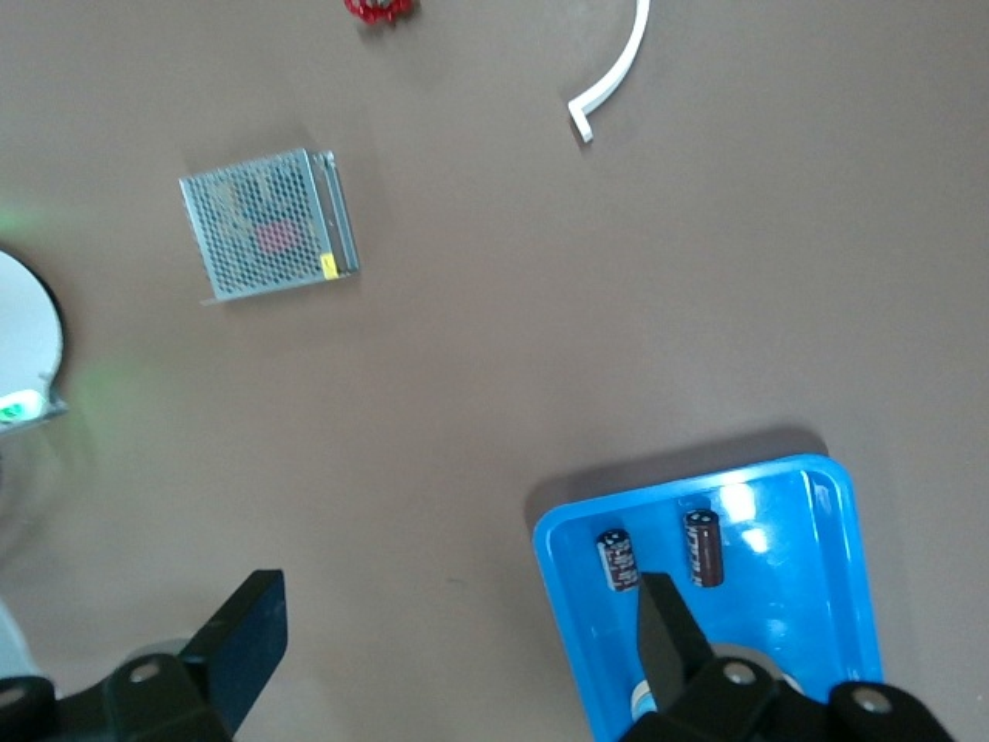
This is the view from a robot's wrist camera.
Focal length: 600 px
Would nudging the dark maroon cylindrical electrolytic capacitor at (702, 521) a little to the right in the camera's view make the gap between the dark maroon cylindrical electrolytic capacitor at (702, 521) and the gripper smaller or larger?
Larger.
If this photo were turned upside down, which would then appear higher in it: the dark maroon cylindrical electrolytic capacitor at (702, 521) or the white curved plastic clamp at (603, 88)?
The dark maroon cylindrical electrolytic capacitor.
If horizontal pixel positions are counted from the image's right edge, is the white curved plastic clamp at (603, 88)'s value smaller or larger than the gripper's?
Smaller.
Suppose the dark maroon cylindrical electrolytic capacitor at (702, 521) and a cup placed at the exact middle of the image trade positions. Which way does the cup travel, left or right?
Right.
